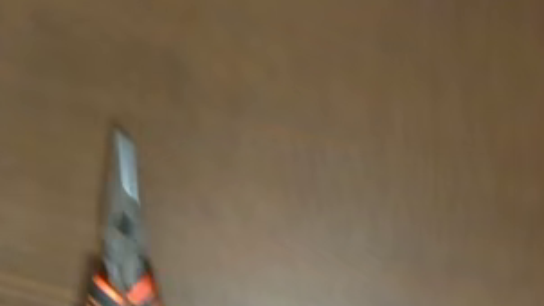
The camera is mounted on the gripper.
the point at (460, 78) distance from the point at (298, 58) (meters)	0.088
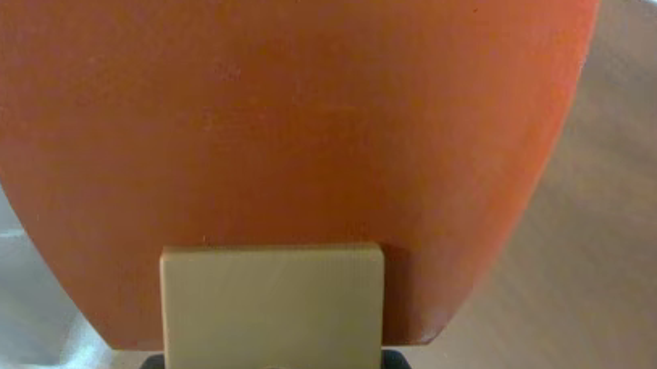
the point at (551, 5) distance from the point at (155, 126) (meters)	0.057
